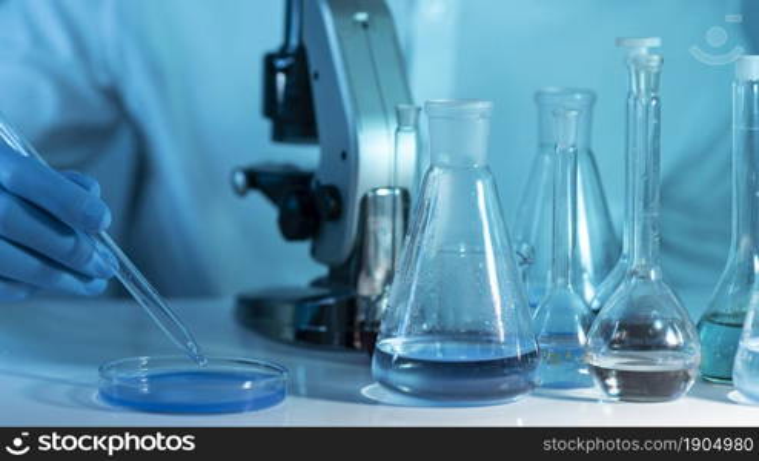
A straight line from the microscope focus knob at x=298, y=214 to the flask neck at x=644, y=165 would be 25.2 centimetres long.
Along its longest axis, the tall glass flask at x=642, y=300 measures 18.2 centimetres.
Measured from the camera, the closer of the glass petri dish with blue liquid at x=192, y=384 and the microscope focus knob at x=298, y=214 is the glass petri dish with blue liquid.
